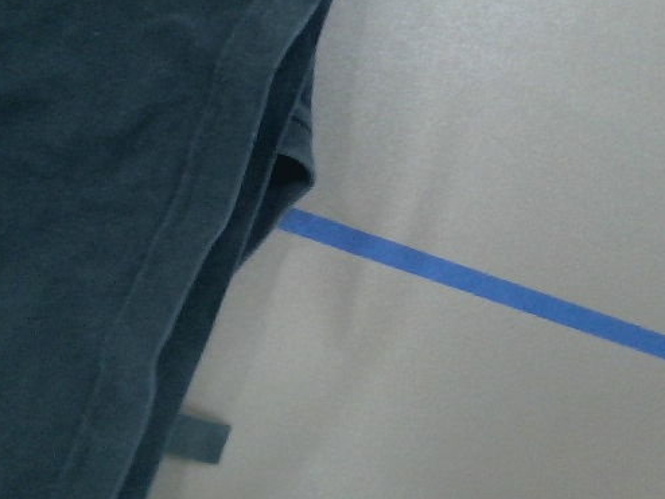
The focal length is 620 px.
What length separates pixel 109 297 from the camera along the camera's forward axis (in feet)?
0.726

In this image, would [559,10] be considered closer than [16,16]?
No

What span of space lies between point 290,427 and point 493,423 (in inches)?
3.26

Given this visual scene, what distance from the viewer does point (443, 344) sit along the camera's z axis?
24.9 centimetres

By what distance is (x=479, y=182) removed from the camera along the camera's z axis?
24.9cm

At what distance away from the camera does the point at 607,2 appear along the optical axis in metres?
0.258

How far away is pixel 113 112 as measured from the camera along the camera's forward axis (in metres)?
0.217

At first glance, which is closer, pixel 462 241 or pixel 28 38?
pixel 28 38

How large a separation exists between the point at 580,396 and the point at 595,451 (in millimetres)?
25

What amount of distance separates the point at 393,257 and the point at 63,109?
0.132 m

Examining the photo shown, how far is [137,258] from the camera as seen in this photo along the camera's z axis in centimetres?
22.1

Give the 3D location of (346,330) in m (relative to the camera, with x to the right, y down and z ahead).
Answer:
(0.005, 0.031, 0.241)

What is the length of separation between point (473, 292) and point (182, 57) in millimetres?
142

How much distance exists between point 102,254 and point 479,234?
14.4 cm

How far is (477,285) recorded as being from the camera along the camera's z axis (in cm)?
25.1

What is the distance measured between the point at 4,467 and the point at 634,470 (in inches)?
9.93

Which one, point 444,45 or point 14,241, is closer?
point 14,241

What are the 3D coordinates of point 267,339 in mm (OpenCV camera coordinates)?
(-25, 34, 236)

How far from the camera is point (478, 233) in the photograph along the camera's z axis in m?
0.250

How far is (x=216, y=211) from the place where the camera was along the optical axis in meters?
0.215

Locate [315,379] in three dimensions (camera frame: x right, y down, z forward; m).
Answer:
(-0.007, 0.051, 0.240)
